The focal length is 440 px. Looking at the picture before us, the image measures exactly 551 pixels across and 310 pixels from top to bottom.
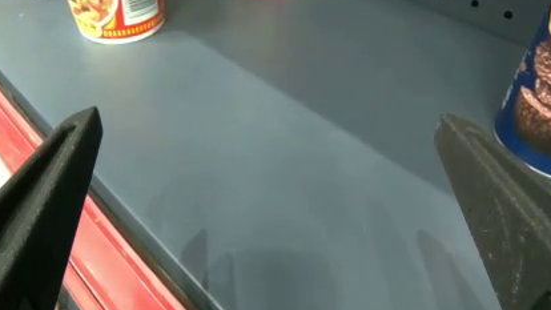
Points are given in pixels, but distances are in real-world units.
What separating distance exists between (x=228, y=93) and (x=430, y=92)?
118 millimetres

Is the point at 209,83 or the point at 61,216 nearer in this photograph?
the point at 61,216

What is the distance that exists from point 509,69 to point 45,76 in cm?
28.8

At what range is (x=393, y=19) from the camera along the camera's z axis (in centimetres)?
31.7

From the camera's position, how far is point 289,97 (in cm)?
25.1

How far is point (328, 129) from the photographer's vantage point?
0.23 m

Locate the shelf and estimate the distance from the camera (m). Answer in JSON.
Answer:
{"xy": [281, 109], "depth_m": 0.243}

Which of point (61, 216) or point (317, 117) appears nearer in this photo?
point (61, 216)

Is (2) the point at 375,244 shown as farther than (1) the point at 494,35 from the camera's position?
No

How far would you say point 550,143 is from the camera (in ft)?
0.74

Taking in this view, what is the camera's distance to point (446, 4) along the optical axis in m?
0.35

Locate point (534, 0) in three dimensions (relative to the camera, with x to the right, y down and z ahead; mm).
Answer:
(181, -109, 314)

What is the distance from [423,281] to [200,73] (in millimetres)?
167

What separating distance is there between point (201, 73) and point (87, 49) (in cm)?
8.3

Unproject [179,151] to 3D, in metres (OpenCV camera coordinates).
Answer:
(-0.049, -0.002, 0.219)

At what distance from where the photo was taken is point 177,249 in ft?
0.60

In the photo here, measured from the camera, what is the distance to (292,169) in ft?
0.70

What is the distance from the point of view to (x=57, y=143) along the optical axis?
0.10 m
